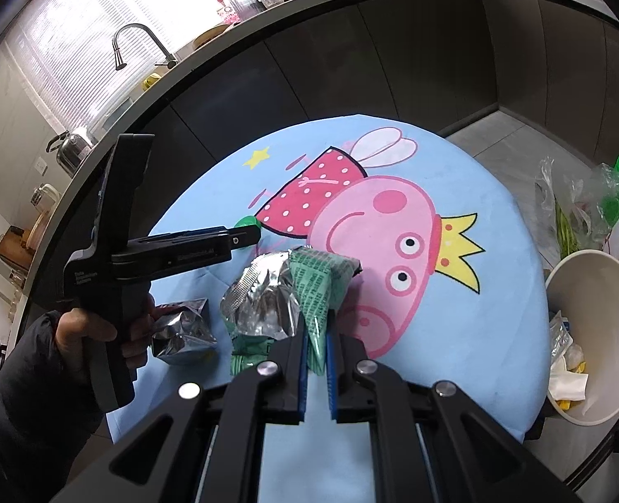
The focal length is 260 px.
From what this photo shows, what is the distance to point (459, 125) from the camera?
3.230ft

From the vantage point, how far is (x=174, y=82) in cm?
55.4

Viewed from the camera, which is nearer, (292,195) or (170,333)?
(170,333)

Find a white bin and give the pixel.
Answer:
[598,335]

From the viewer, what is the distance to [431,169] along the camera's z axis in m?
0.203

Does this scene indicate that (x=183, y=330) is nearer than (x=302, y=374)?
No

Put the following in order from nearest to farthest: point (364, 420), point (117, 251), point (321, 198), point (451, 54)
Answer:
point (364, 420)
point (117, 251)
point (321, 198)
point (451, 54)

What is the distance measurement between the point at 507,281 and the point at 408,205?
100mm

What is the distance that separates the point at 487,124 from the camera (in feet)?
3.097

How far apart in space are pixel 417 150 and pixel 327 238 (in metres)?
0.129

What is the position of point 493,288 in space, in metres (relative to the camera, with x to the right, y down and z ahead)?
(0.115, 0.023, 0.127)

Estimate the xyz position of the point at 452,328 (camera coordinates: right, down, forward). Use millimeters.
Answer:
(85, 46, 130)

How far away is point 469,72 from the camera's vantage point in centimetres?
77.3

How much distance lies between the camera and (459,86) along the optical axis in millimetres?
823

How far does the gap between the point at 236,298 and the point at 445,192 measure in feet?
0.578

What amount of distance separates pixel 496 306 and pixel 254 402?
0.143 m

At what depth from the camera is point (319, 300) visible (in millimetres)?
111

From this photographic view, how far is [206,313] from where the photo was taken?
0.234m

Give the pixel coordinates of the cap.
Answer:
(247, 220)
